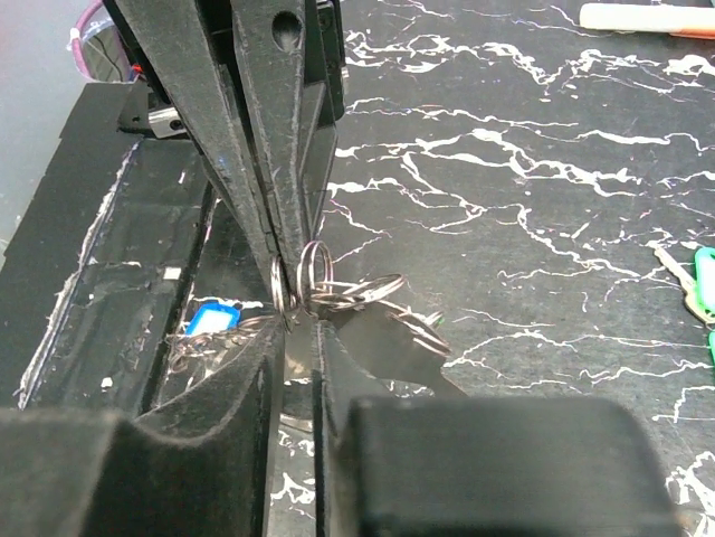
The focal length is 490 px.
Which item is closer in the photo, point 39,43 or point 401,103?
point 401,103

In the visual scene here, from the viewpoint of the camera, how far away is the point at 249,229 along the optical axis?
143 mm

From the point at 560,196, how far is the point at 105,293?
11.80 inches

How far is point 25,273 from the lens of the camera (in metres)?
0.284

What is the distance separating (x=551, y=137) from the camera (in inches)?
14.33

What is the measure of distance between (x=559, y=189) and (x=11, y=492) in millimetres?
353

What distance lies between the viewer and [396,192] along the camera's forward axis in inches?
13.00

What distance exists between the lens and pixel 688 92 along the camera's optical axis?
394 millimetres

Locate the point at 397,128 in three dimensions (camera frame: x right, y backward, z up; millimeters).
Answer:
(29, -363, 104)

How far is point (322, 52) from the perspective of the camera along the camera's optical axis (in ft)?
0.525

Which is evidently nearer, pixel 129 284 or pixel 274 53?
pixel 274 53

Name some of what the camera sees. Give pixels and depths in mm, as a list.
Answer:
- blue key (209, 319): 270 mm

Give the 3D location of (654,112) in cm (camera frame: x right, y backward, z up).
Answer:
(22.2, -38.1, 11.7)

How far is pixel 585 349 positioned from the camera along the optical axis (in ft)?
0.907

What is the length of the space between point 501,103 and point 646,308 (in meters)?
0.183

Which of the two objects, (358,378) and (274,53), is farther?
(274,53)

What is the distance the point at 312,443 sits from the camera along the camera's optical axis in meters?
0.042

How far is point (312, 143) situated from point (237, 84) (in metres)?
0.043
